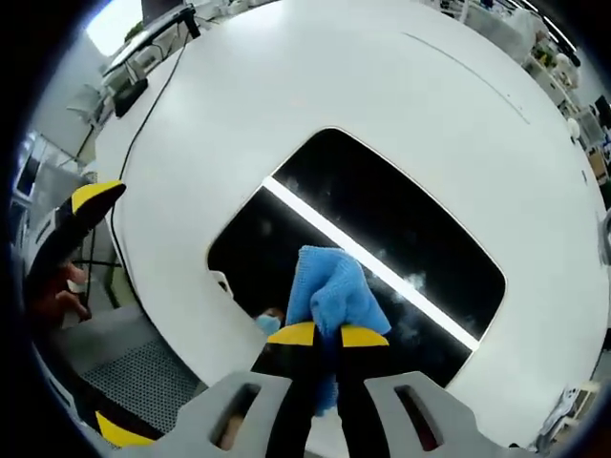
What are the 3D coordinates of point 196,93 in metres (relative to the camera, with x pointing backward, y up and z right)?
(-0.187, 0.188, -0.165)

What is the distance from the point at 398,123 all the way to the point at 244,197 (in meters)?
0.155

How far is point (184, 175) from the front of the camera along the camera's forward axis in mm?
160

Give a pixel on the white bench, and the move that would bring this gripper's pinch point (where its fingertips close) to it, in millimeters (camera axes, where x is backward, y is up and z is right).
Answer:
(286,86), offset (-49, 215, -46)

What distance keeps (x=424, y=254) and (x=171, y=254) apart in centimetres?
21.1

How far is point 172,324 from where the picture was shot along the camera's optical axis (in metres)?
0.134

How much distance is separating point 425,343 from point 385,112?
0.681 feet

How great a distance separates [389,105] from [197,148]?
20.0cm

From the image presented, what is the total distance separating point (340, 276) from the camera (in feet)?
0.351

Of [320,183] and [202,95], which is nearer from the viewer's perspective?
[320,183]

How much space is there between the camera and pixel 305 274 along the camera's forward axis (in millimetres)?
116

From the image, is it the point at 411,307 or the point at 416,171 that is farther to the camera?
the point at 416,171

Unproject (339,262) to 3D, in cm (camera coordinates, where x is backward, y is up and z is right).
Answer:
(-11.3, -1.7, 1.2)

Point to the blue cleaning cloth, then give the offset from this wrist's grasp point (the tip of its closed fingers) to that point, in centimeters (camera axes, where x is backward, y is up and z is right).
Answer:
(331, 285), offset (2.3, 2.7, -0.4)

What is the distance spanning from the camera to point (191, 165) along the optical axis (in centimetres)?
16.2

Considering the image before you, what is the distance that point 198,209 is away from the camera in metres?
0.152

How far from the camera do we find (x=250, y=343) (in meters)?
0.130

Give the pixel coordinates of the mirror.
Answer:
(419, 229)

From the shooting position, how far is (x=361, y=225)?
5.51 inches

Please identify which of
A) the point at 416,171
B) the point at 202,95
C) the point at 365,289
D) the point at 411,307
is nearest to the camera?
the point at 365,289
